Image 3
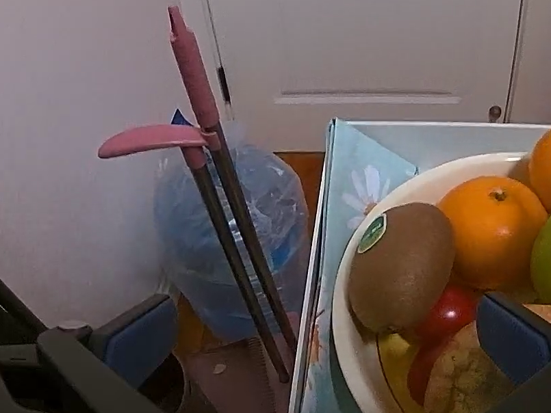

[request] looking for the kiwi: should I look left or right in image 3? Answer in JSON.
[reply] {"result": "right"}
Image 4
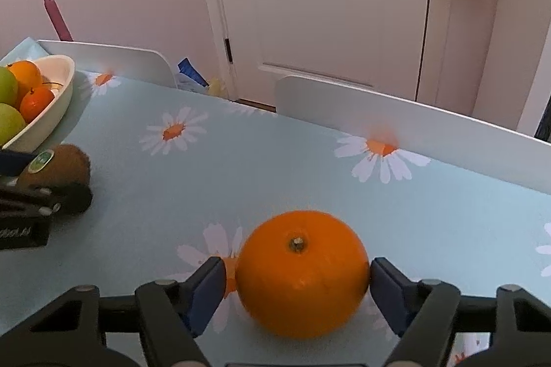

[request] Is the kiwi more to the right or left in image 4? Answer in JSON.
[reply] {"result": "left"}
